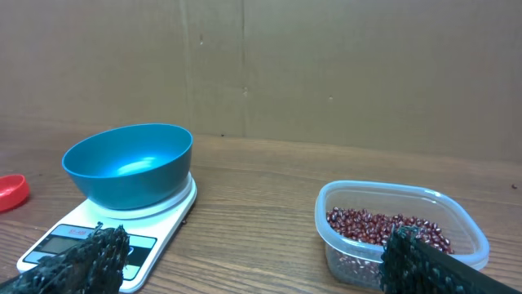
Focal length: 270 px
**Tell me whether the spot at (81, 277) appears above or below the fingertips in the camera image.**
The spot at (81, 277) appears below the fingertips in the camera image.

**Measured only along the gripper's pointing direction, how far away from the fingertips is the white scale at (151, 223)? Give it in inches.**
About 7.7 in along the axis.

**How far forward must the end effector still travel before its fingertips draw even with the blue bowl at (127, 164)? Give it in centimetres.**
Roughly 30.8 cm.

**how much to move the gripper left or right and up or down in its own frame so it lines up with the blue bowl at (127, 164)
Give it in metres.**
The sideways and vertical offset from the gripper's axis to the blue bowl at (127, 164) is 0.217 m to the left and 0.137 m down.

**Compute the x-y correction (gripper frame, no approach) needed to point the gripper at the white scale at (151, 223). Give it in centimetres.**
The in-plane displacement from the gripper axis to the white scale at (151, 223) amounts to 14.0 cm to the left and 16.1 cm down.

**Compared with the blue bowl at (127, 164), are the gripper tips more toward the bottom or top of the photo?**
The gripper tips are nearer the bottom of the photo than the blue bowl at (127, 164).

